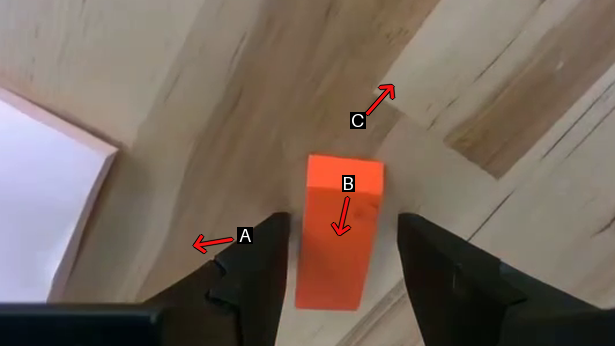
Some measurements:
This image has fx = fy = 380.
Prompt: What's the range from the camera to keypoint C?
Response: 9.1 centimeters

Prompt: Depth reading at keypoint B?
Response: 10.0 centimeters

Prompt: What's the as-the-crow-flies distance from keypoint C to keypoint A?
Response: 7.2 centimeters

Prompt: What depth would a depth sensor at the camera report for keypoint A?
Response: 11.3 centimeters

